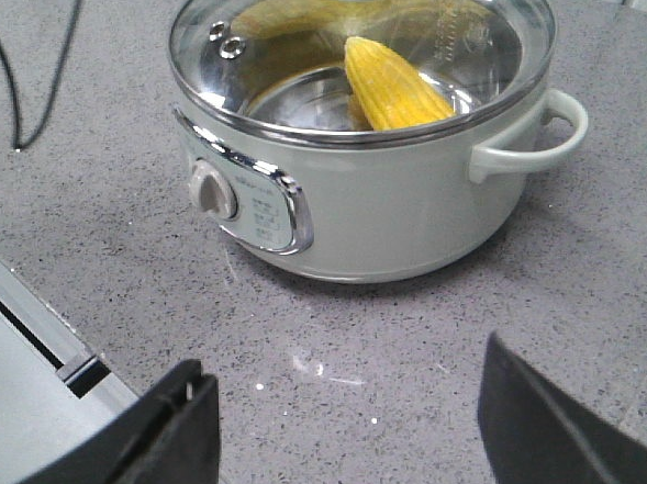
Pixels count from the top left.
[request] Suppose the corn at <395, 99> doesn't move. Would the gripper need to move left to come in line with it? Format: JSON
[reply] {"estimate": false}
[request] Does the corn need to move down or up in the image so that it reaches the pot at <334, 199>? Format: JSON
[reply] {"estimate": "down"}
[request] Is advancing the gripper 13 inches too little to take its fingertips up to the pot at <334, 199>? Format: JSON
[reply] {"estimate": false}
